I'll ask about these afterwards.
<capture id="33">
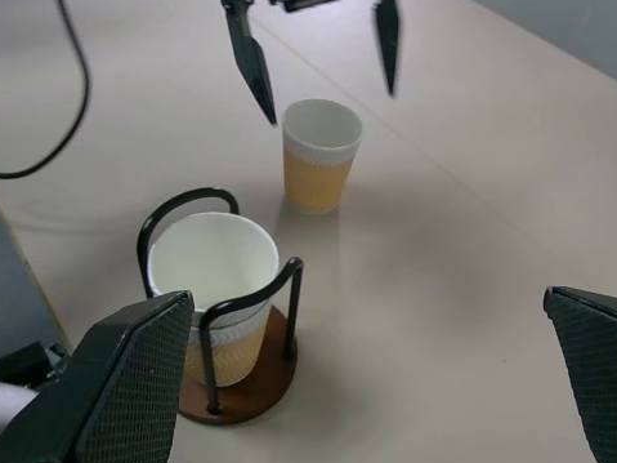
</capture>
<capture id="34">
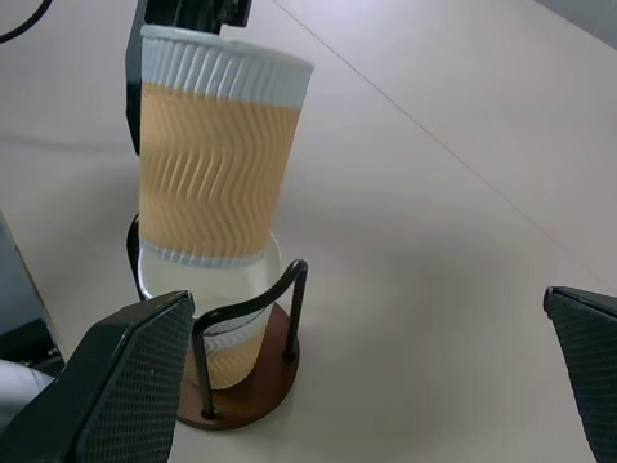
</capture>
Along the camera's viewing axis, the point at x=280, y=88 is 185 mm out.
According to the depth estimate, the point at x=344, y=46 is 589 mm from the camera.
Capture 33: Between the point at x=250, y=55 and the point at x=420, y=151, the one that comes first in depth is the point at x=250, y=55.
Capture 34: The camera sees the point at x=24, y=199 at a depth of 392 mm.
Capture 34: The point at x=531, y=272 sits 421 mm from the camera.
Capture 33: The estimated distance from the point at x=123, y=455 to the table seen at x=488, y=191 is 497 mm.
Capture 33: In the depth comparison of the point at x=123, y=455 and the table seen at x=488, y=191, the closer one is the point at x=123, y=455.
